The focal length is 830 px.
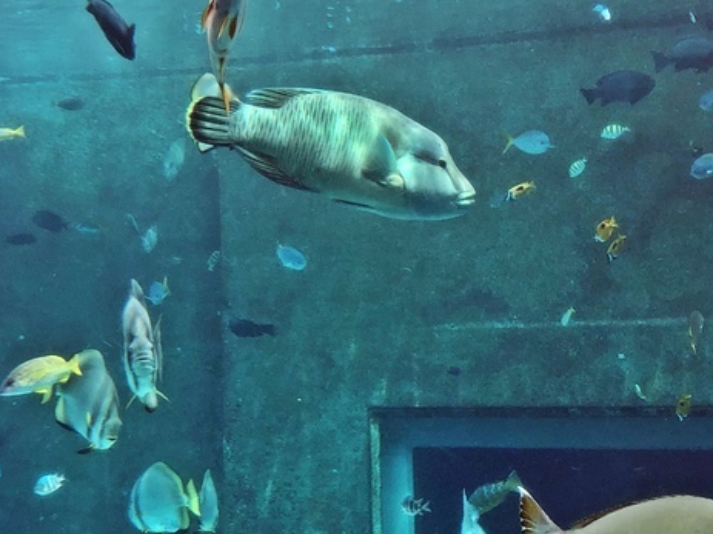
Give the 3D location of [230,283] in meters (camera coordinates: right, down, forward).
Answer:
(-1.75, 0.22, 11.20)

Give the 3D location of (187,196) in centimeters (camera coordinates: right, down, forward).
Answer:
(-278, -116, 1316)

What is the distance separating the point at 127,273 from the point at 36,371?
23.0 ft

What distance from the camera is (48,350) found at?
44.2 ft

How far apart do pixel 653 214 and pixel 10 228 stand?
10.1 m

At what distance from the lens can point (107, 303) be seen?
13.3 metres

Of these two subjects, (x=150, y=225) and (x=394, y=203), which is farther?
(x=150, y=225)

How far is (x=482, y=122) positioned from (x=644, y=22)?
7.63 ft

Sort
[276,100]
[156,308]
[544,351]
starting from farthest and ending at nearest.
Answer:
[156,308] → [544,351] → [276,100]

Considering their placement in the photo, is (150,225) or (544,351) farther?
(150,225)

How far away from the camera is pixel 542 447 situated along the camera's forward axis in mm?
10986

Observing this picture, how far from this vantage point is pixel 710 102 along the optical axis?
9.98 metres

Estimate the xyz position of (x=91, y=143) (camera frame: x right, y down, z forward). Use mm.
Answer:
(-4516, -2094, 13434)

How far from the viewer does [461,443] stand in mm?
10997

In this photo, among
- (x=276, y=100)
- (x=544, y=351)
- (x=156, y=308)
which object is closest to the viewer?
(x=276, y=100)

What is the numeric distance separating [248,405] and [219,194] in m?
2.98

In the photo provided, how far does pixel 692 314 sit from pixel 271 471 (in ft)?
17.1

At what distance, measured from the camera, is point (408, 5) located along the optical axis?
1162 cm

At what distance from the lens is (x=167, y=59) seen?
14463 millimetres

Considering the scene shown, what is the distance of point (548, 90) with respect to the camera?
35.6 ft

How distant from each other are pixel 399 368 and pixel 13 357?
6.82 metres

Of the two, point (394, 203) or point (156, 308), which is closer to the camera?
point (394, 203)

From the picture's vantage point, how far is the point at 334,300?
10940 millimetres
